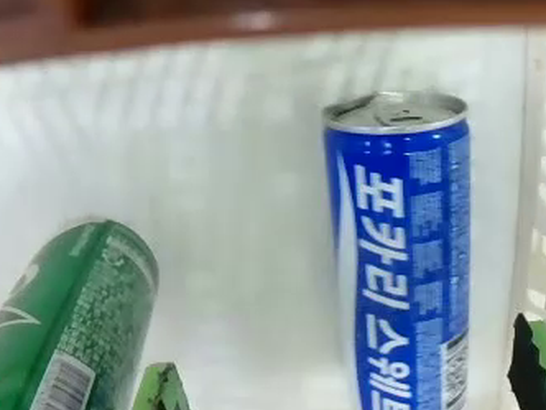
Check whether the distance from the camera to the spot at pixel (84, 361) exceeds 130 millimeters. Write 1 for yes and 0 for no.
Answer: 1
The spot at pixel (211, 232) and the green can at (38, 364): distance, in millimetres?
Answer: Around 105 millimeters.
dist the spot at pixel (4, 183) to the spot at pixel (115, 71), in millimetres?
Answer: 69 millimeters
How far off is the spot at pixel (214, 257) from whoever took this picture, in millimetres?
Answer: I'd say 251 millimeters.
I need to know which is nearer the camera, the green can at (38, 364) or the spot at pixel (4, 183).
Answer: It looks like the green can at (38, 364) is nearer.
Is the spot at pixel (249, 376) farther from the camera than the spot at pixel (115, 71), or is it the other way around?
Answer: The spot at pixel (249, 376) is deeper.
